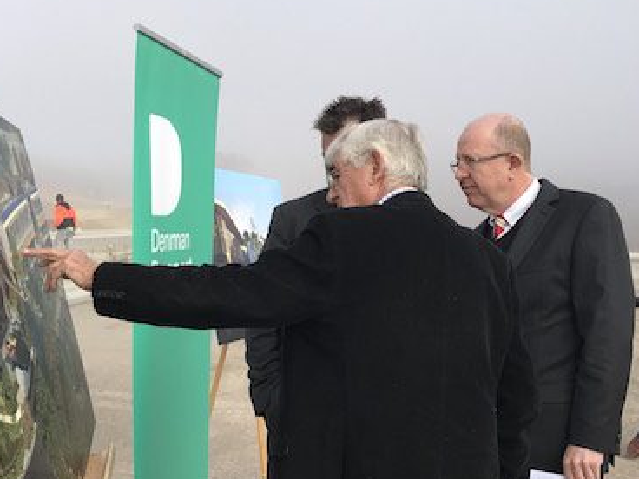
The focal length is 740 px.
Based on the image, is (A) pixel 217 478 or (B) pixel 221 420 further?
(B) pixel 221 420

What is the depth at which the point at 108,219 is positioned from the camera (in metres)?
48.8

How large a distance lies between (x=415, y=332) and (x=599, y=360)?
3.11ft

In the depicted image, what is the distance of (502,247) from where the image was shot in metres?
2.34

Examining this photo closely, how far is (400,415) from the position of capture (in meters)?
1.56

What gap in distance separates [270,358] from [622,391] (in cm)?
111

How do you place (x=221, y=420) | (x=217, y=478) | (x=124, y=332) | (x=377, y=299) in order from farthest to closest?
(x=124, y=332), (x=221, y=420), (x=217, y=478), (x=377, y=299)

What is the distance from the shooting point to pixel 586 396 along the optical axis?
7.36ft

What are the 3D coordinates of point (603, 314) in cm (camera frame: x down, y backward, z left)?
(23, -223, -85)

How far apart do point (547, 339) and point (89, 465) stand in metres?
1.52

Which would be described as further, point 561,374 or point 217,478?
point 217,478

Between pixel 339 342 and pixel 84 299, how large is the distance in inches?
498

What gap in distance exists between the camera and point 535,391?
1.90m

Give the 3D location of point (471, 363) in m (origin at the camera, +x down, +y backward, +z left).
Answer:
(0.27, -1.62, -0.33)

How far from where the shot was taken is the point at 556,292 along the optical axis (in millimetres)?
2278

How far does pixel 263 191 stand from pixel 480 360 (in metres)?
3.48

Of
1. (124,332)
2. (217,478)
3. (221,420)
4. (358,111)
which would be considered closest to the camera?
(358,111)

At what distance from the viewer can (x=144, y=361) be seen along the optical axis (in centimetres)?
237

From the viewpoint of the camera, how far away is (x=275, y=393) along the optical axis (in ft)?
8.10

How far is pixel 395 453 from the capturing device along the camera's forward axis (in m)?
1.56

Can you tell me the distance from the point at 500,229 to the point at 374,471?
1077 mm

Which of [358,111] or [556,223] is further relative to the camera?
[358,111]

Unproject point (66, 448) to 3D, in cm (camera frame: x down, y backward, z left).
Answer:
(59, -206, 72)
